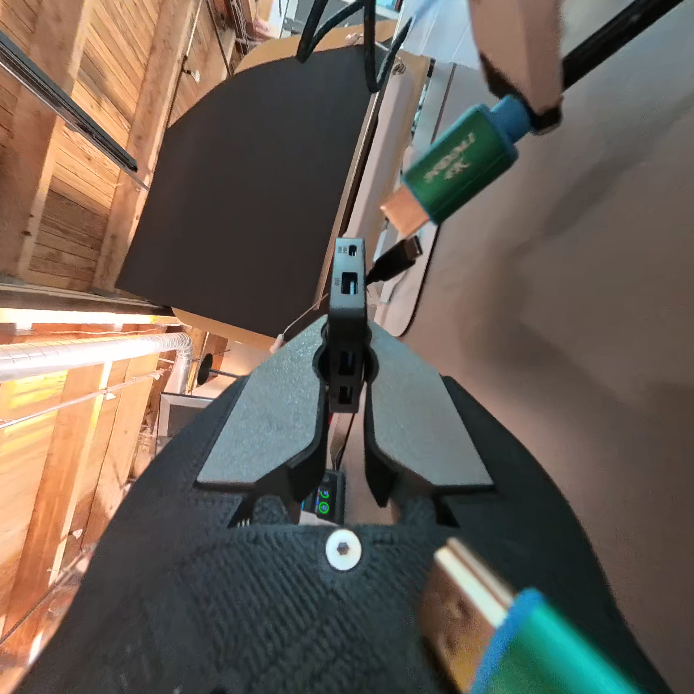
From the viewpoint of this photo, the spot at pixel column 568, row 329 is 0.4 feet away.
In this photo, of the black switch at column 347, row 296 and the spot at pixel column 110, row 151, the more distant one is the spot at pixel column 110, row 151.
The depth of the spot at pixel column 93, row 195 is 10.6 feet.
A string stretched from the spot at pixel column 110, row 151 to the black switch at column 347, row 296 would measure 13.0 feet.
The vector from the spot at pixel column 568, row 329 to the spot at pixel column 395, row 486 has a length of 0.4 feet.
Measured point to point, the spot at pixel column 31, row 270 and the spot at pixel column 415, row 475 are 13.4 feet apart.
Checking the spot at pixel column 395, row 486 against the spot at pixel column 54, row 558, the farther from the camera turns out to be the spot at pixel column 54, row 558.
